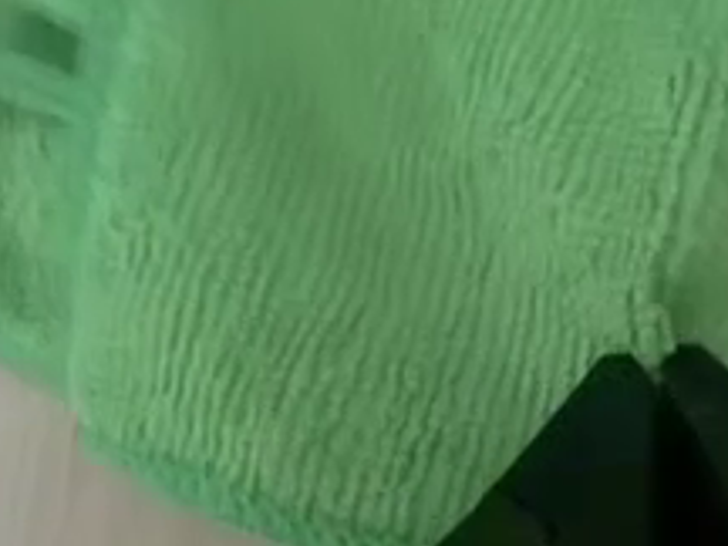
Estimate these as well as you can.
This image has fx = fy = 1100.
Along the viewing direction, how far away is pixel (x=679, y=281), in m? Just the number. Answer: 0.111
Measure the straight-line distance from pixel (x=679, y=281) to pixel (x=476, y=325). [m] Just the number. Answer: 0.022
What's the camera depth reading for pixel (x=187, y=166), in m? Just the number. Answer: 0.131
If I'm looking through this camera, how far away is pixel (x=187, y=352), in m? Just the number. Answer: 0.127
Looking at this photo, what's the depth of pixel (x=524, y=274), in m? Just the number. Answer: 0.118
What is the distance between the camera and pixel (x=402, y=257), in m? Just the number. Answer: 0.123
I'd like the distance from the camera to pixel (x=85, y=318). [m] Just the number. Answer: 0.136
